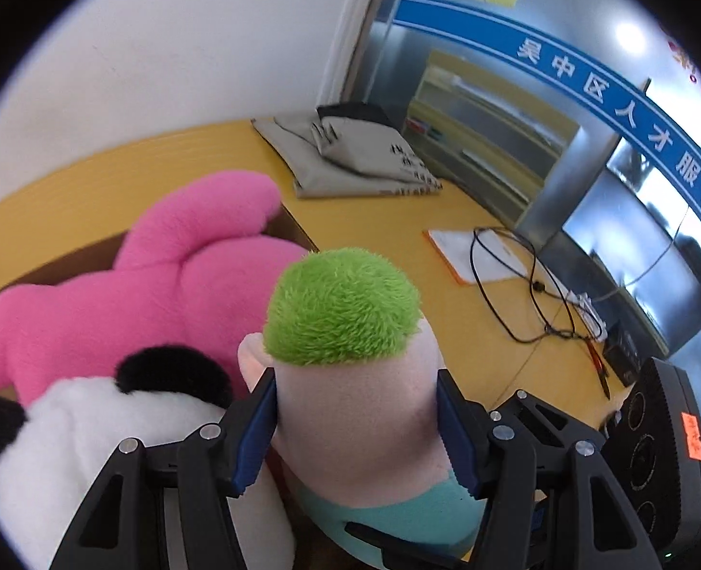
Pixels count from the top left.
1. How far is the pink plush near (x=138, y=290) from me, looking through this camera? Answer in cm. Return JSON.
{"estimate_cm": 15.4}
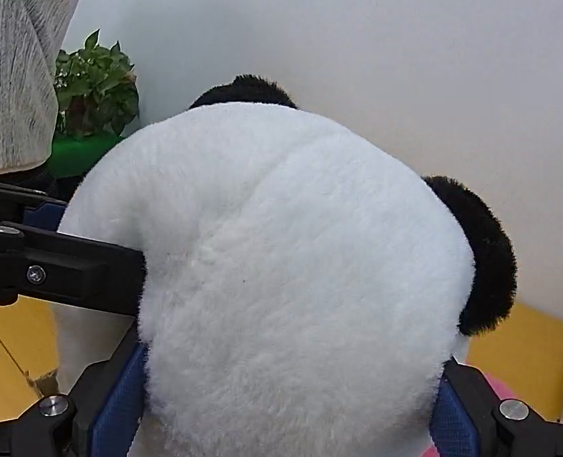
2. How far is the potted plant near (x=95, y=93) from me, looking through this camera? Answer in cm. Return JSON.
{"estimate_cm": 110.5}
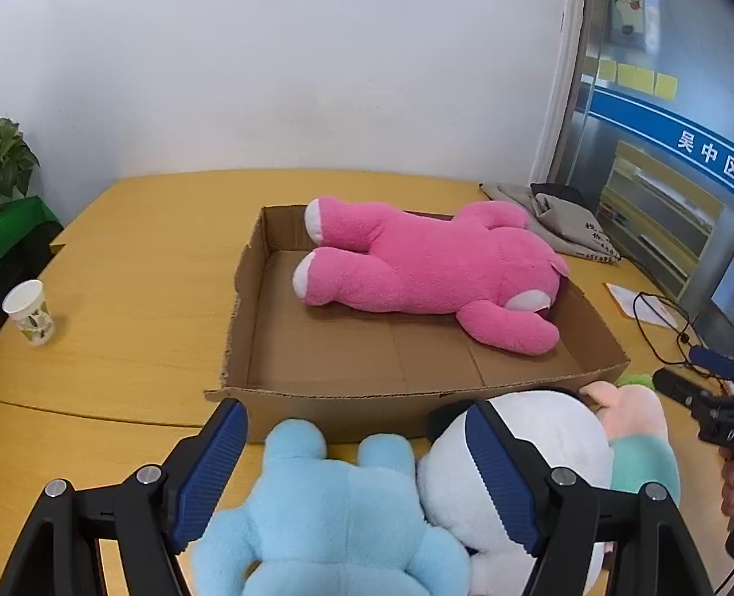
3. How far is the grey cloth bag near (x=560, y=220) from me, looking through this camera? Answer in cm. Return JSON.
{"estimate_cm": 73.0}
